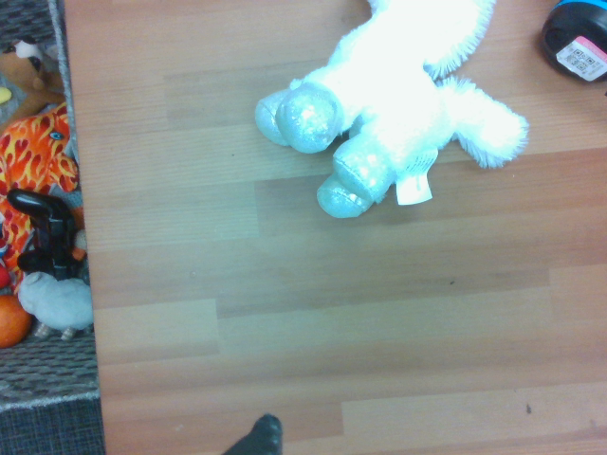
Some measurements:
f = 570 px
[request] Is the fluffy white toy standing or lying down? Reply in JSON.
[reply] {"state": "lying down"}
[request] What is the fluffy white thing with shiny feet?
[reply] A stuffed toy animal
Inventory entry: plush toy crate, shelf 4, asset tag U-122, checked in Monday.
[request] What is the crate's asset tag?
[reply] The crate's asset tag is U-122.
[request] The spot at pixel [259, 291] and the spot at pixel [43, 273]: which of them is farther from the lens?
[reply] The spot at pixel [43, 273].
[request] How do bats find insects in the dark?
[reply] Many bats use echolocation, making calls and listening for the echoes.
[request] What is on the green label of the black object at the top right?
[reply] The label is white and pink, with a code on it
[request] In this picture, how far from the camera is the stuffed toy near [398, 104]?
[reply] Around 0.385 m.
[request] Need depth of the spot at pixel [152, 75] from the camera.
[reply] Around 0.441 m.
